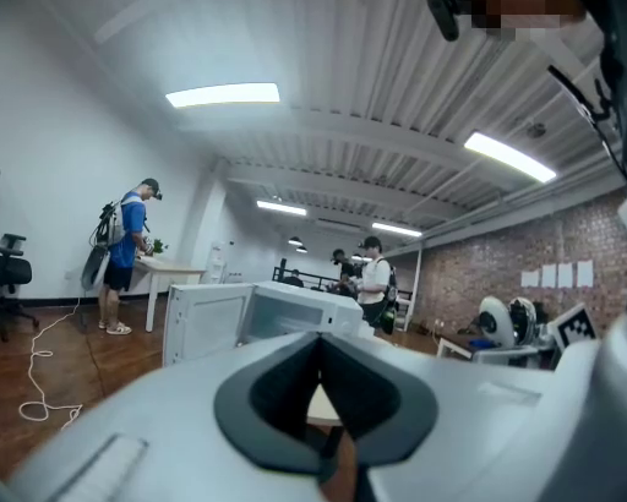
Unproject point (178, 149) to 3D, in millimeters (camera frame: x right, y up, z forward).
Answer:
(-2140, 1570, 2300)

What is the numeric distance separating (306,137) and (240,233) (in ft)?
10.933

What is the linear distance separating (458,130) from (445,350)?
2.297m

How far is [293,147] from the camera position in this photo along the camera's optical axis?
2.697 meters

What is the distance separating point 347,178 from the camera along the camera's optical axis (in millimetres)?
3313

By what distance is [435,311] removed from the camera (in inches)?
150.90

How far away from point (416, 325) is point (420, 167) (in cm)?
382.5

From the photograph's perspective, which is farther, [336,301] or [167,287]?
[167,287]

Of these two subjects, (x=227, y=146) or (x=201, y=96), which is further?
(x=227, y=146)

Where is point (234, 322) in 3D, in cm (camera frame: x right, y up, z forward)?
(-26.8, -24.5, 58.2)

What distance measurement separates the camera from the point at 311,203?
16.484 ft

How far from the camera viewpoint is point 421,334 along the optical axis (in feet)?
12.268

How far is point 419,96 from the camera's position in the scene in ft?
4.330

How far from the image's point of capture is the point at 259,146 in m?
2.778

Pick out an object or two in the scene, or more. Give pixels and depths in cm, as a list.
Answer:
- microwave door [206,321]: 43.8 cm

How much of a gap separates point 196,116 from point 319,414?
125.66 inches

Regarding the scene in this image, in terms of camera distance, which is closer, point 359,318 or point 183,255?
point 359,318

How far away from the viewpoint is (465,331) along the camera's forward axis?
2.436 metres
